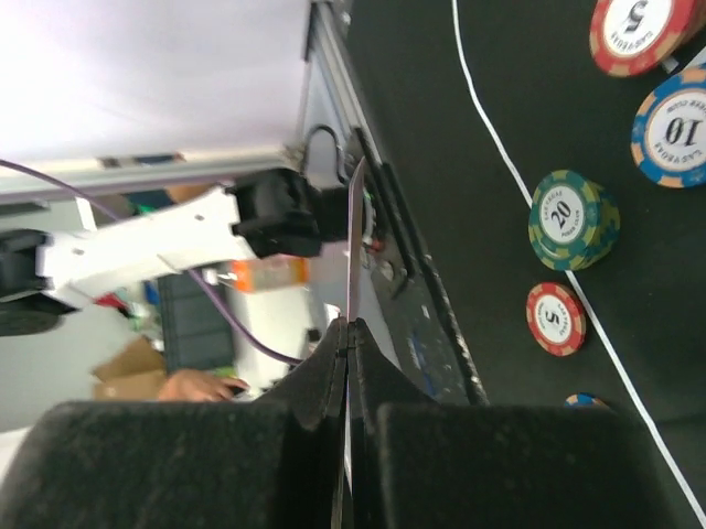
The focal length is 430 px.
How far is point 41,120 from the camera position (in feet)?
2.00

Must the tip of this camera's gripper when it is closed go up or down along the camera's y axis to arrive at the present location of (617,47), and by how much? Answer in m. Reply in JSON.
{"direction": "up", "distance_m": 0.105}

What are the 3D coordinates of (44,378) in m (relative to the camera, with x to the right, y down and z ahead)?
(-1.579, 0.561, 2.185)

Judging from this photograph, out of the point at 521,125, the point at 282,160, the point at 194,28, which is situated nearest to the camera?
the point at 521,125

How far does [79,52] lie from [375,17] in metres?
0.40

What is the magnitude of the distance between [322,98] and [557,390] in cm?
51.0

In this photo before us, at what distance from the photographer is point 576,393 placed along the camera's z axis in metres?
0.24

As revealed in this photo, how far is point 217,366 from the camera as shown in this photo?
2.19m

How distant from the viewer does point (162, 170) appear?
0.72 meters

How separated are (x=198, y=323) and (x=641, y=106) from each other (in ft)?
7.37

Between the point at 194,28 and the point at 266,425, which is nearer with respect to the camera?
the point at 266,425

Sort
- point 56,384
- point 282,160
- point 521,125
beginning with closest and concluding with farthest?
1. point 521,125
2. point 282,160
3. point 56,384

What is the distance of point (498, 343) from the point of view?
304mm

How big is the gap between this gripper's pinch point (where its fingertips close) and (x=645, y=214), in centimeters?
13.9

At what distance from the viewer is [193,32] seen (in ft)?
1.85

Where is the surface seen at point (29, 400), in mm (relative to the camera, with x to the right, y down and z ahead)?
(-1626, 661, 2142)

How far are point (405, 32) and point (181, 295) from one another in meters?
2.07

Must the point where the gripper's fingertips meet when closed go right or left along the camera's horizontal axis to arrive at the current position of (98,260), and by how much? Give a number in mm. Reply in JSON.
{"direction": "left", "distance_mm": 244}

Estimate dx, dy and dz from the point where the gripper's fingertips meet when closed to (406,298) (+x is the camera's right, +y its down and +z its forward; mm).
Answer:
(57, 11, 301)

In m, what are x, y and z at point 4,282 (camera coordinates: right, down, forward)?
(-0.327, 0.013, 0.401)

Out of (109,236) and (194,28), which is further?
(194,28)

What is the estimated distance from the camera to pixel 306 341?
3.060 ft

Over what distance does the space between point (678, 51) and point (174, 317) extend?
226.5cm

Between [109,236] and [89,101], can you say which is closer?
[109,236]

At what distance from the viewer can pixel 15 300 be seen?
15.87 inches

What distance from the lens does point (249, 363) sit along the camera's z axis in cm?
216.6

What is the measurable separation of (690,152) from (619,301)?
3.04 inches
